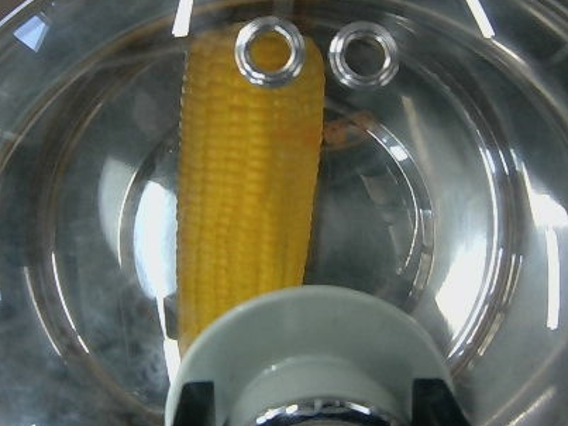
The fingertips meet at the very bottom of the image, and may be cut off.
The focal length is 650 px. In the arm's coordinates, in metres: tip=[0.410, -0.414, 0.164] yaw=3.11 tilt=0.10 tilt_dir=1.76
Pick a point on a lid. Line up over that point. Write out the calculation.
Lid: pixel (509, 175)
Spot straight below the gripper: (313, 415)
Offset right in the image ≈ 0.084 m
Offset up in the image ≈ 0.040 m
Image right, in the arm's axes = (cos(yaw), sin(yaw)) = (cos(3.11), sin(3.11)) = (-1.000, 0.032)
Image up, in the arm's axes = (-sin(yaw), cos(yaw)) = (-0.032, -1.000)
Move = offset right × image right + offset up × image up = 0.084 × (-1.000, 0.032) + 0.040 × (-0.032, -1.000) = (-0.085, -0.037) m
Target = tip + move = (0.410, -0.414) + (-0.085, -0.037) = (0.325, -0.451) m
Distance to move = √((-0.085)² + (-0.037)²) = 0.093 m
Lined up before moving (within 0.02 m)? 0.093 ≥ 0.02, so no
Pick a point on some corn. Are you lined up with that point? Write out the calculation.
Corn: pixel (250, 138)
Spot straight below the gripper: (313, 415)
Offset right in the image ≈ -0.015 m
Offset up in the image ≈ 0.060 m
Image right, in the arm's axes = (cos(yaw), sin(yaw)) = (cos(3.11), sin(3.11)) = (-1.000, 0.032)
Image up, in the arm's axes = (-sin(yaw), cos(yaw)) = (-0.032, -1.000)
Move = offset right × image right + offset up × image up = -0.015 × (-1.000, 0.032) + 0.060 × (-0.032, -1.000) = (0.013, -0.060) m
Target = tip + move = (0.410, -0.414) + (0.013, -0.060) = (0.423, -0.474) m
Distance to move = √(0.013² + (-0.060)²) = 0.061 m
Lined up (within 0.02 m)? 0.061 ≥ 0.02, so no
